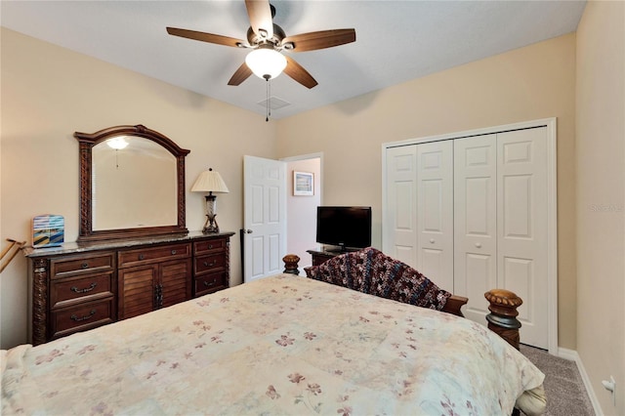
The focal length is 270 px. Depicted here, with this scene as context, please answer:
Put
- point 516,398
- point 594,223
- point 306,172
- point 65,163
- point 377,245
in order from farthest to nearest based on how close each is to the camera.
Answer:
point 306,172 > point 377,245 > point 65,163 > point 594,223 > point 516,398

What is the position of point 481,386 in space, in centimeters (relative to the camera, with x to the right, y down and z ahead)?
(57, 60, 90)

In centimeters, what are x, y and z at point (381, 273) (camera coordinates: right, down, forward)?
(45, 43, 173)

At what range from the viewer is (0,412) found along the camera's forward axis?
2.23ft

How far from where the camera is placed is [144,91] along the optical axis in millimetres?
3051

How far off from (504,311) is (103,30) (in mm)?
3521

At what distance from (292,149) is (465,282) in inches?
122

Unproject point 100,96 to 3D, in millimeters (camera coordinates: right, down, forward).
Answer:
(-2190, -1153, 2742)

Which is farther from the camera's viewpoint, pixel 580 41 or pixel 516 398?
pixel 580 41

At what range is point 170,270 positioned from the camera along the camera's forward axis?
9.30 ft

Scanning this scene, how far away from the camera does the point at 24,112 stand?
2.33 meters

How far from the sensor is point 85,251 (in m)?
2.27

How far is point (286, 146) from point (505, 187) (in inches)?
123

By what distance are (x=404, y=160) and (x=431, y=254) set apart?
1.15m

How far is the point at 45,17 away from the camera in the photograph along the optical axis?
2.12 m

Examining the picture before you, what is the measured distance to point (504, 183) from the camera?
8.57 feet

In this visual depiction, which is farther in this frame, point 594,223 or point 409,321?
point 594,223

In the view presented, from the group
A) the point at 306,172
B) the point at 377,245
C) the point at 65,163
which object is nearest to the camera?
the point at 65,163

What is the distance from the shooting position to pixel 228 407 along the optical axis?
2.35 ft

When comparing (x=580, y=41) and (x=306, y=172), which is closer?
(x=580, y=41)

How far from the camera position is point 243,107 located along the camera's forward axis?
13.3ft

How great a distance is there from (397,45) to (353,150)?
1449 mm

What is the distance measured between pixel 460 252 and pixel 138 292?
332 centimetres
